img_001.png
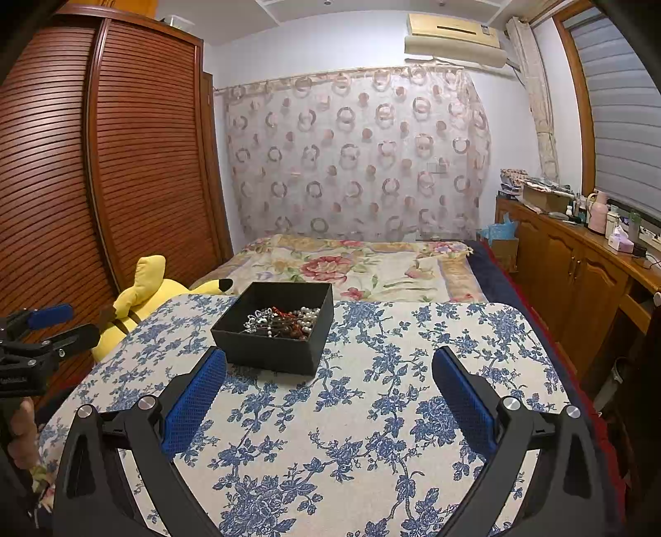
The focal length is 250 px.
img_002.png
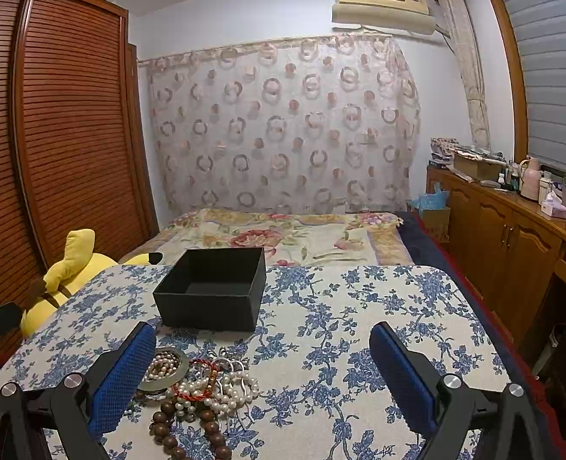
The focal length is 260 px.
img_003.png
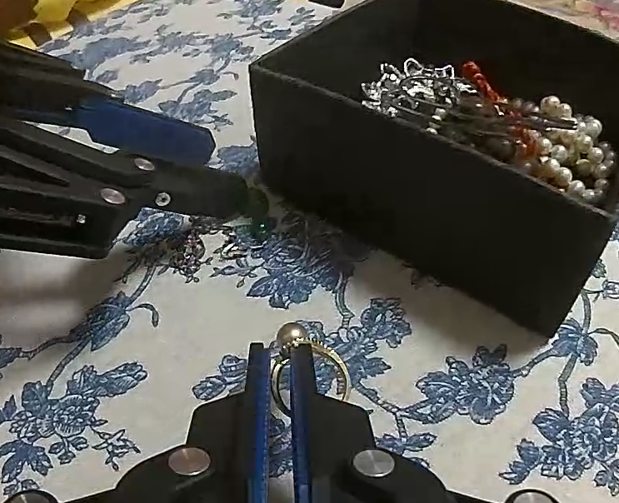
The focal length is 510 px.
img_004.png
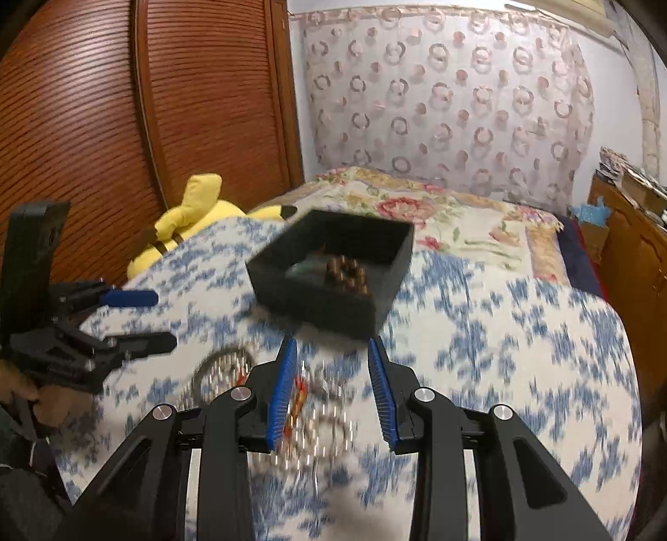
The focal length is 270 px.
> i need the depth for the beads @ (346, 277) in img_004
approx. 26.6 centimeters
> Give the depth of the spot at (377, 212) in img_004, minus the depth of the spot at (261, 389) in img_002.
85.7 centimeters
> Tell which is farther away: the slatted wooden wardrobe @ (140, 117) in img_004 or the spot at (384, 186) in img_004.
the spot at (384, 186) in img_004
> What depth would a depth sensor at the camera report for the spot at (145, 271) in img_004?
approx. 35.8 centimeters
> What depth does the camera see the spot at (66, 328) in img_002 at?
approx. 29.6 centimeters
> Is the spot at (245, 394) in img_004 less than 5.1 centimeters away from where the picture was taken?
no
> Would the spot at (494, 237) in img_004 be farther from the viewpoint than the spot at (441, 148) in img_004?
no
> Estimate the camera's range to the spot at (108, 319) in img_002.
approx. 32.5 centimeters
